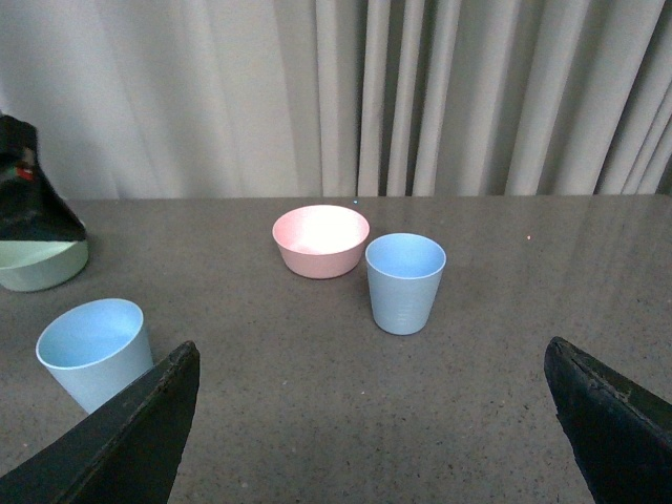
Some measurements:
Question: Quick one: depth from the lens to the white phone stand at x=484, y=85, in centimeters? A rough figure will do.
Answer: No white phone stand in view, so I can't say.

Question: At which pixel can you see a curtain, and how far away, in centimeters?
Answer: x=420, y=96, 61 centimeters

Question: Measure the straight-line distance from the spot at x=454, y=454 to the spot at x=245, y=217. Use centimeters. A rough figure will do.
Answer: 45 centimeters

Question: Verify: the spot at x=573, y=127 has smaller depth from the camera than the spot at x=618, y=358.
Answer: no

